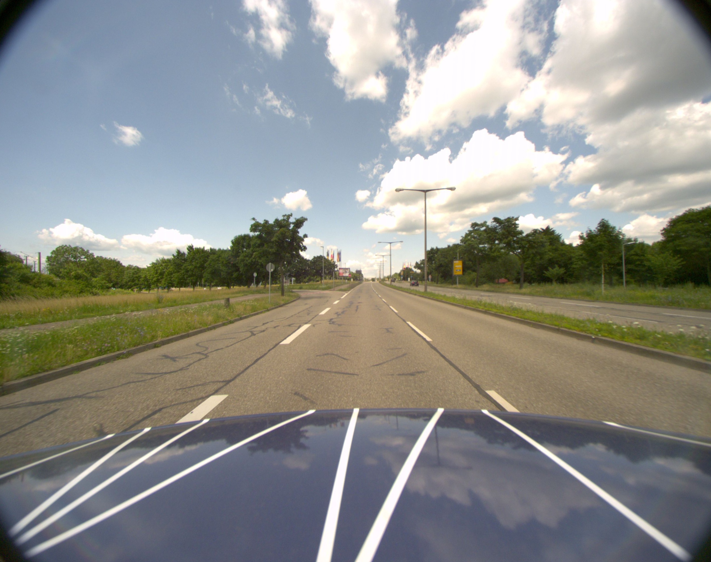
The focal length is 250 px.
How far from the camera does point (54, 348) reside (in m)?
5.39

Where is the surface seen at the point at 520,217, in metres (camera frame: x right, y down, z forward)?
(18.53, -7.50, 28.32)

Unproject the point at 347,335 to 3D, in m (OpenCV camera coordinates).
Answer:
(-0.30, 1.62, 7.83)

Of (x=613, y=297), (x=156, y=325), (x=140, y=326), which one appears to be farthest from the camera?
(x=613, y=297)

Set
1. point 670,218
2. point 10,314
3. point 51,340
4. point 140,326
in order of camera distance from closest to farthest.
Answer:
point 51,340 → point 140,326 → point 10,314 → point 670,218

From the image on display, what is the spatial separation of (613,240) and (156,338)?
28.3 meters

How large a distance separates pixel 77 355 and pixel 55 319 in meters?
9.27

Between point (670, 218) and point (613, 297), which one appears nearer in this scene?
point (613, 297)

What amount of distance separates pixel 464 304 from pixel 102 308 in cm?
1951

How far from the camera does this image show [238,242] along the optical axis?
5119cm

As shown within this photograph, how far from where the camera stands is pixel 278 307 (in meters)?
16.9

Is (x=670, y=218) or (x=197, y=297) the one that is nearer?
(x=197, y=297)

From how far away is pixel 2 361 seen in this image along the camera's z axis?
4.49 meters

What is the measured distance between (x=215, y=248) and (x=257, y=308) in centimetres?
6588

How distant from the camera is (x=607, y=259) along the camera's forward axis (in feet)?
63.4

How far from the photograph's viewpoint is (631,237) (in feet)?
123

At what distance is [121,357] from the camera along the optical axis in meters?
5.76

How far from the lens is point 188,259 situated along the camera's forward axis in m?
74.6

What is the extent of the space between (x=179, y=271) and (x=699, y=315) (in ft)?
309

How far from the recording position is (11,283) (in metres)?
39.0

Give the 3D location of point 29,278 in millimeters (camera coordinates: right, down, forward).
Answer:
(-58403, -1032, 44506)

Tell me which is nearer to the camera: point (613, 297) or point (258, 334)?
point (258, 334)

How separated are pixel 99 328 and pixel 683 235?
48.6m
